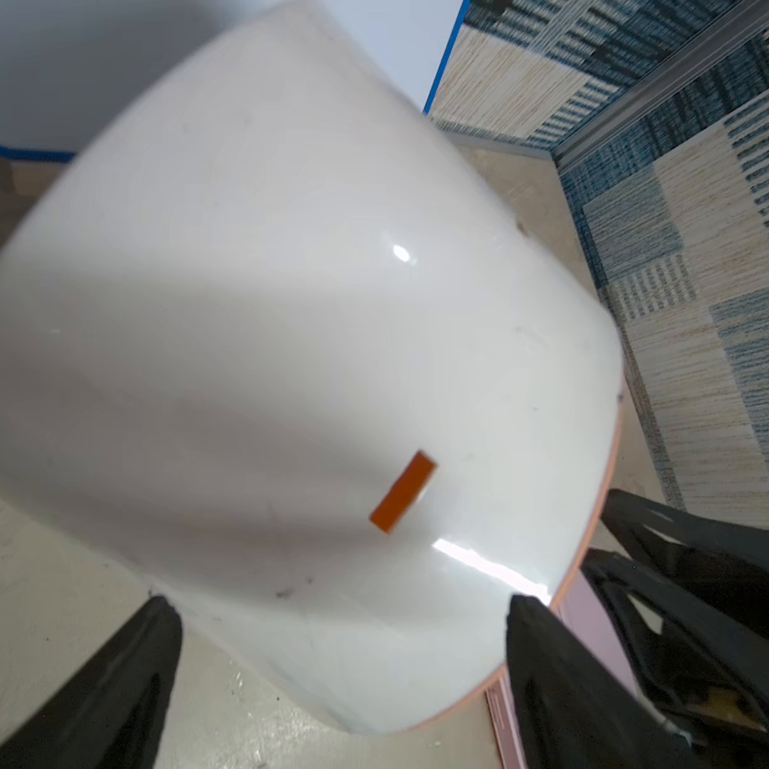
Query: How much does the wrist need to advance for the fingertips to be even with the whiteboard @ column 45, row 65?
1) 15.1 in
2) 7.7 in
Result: 2)
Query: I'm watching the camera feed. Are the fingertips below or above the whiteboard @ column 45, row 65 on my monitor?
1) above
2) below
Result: 2)
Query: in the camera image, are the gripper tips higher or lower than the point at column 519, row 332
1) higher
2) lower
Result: 2)
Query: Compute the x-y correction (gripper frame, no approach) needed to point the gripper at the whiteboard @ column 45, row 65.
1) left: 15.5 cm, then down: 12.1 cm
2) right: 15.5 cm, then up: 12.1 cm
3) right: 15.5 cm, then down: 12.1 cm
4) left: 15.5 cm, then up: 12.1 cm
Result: 4)
